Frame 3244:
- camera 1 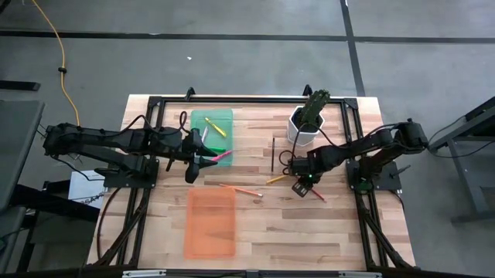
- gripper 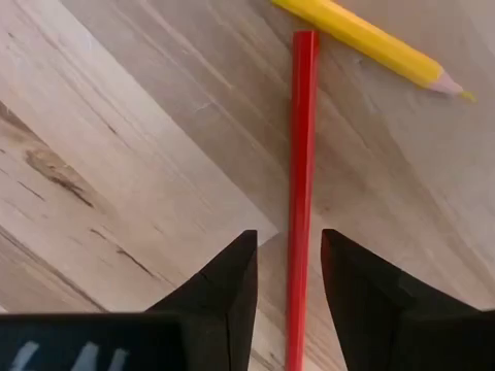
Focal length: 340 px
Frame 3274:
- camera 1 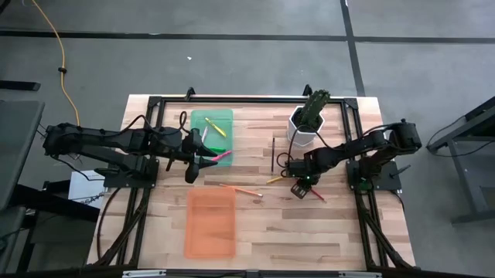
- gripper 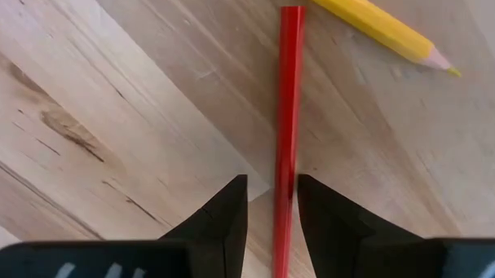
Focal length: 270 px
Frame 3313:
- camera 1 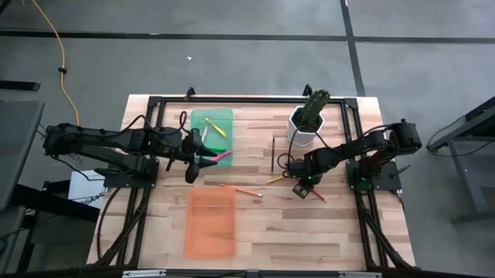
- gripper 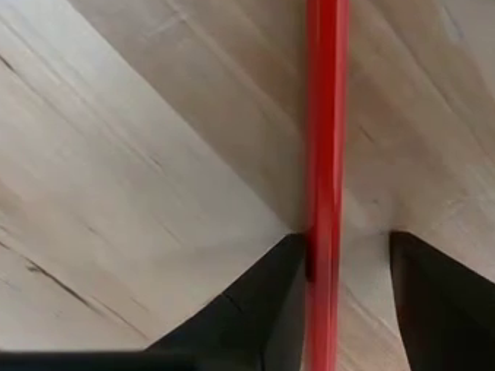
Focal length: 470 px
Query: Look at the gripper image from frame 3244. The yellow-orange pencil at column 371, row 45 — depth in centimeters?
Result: 9.4
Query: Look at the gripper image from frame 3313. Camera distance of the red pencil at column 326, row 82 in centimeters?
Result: 9.0
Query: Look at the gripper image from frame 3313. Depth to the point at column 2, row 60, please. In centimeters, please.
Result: 10.3
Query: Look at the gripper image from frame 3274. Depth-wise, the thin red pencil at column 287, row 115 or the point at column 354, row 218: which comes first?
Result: point at column 354, row 218
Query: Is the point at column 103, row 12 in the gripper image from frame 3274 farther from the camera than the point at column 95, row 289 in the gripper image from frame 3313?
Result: Nope
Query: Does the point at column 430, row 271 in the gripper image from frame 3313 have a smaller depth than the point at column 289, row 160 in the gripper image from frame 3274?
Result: Yep
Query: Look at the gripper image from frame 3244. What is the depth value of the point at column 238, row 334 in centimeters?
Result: 6.7
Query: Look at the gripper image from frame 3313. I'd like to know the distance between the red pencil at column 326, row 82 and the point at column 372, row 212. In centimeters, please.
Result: 3.1
